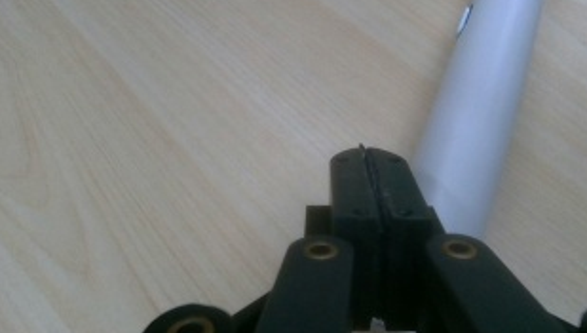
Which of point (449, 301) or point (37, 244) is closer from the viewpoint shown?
point (449, 301)

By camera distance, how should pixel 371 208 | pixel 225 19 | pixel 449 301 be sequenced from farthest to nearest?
1. pixel 225 19
2. pixel 371 208
3. pixel 449 301

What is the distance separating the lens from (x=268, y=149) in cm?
14.5

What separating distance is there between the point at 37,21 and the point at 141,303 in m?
0.134

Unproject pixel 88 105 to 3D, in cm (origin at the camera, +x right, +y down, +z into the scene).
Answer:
(-7.8, -2.3, 16.3)

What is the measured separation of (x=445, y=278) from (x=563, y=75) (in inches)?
4.78

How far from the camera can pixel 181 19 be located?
0.575 feet

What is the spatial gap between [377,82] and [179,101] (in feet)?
0.244

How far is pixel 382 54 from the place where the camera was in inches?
6.14

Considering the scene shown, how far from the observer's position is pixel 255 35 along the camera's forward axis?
0.167m

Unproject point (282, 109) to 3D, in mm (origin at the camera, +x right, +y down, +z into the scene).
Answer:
(-4, -21, 151)

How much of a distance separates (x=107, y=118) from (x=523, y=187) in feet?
0.488

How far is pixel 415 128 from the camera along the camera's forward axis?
141mm

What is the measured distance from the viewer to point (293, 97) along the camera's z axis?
0.501ft

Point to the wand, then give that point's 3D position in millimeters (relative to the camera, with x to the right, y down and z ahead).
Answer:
(483, 107), at (62, -19, 128)

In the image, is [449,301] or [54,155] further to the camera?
[54,155]

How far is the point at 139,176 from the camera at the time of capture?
0.147 meters

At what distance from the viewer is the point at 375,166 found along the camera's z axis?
0.097m
